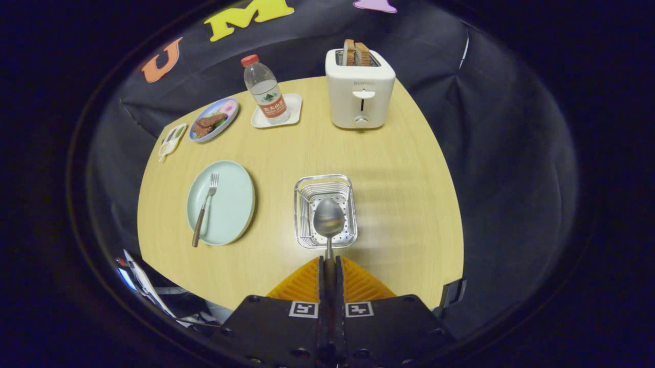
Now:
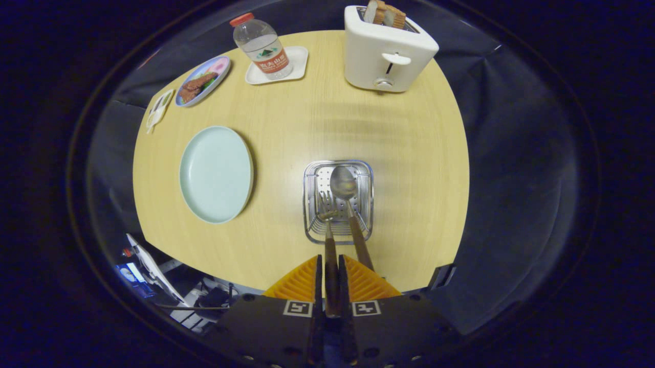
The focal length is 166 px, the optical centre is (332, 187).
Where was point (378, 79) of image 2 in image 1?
[356, 117]
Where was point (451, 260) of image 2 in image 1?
[459, 276]
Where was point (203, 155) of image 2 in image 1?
[211, 184]
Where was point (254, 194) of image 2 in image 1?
[254, 222]
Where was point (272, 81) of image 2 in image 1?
[273, 125]
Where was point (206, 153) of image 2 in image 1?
[214, 183]
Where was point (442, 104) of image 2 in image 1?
[417, 132]
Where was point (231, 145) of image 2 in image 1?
[237, 178]
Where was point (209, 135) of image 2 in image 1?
[218, 168]
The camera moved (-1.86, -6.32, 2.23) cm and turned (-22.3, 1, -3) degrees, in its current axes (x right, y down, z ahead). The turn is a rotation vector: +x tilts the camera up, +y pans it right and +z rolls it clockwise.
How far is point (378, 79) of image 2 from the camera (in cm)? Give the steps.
In image 1: (356, 117)
Lens distortion: too large to triangulate
Estimated depth ≈ 19.7 cm
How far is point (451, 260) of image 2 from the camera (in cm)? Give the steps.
In image 1: (459, 276)
Lens distortion: too large to triangulate
Estimated depth ≈ 28.5 cm
